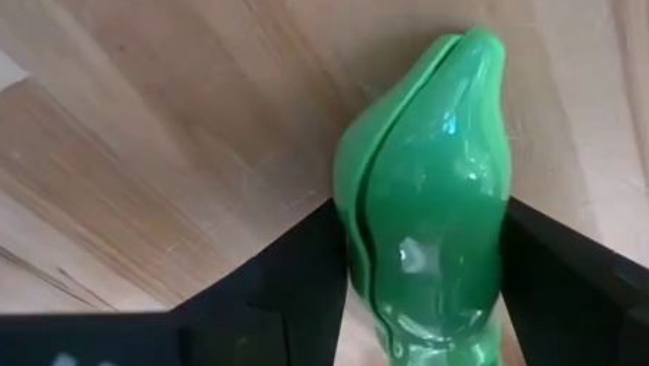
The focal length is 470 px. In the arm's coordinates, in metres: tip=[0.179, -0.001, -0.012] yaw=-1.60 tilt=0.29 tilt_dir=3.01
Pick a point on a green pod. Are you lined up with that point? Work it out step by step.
Green pod: pixel (426, 192)
Where the gripper would land: (425, 216)
Error right in the image ~ -0.002 m
Error up in the image ~ 0.023 m
Image right, in the arm's axes = (cos(yaw), sin(yaw)) = (cos(-1.60), sin(-1.60)) = (-0.029, -1.000)
Image up, in the arm's axes = (-sin(yaw), cos(yaw)) = (1.000, -0.029)
Move = error right * image right + error up * image up = -0.002 * (-0.029, -1.000) + 0.023 * (1.000, -0.029) = (0.023, 0.001) m
Target = tip + move = (0.179, -0.001) + (0.023, 0.001) = (0.202, 0.000) m
Length of the move = sqrt(0.023**2 + 0.001**2) = 0.023 m
Lined up (within 0.02 m)? 0.023 >= 0.02, so no
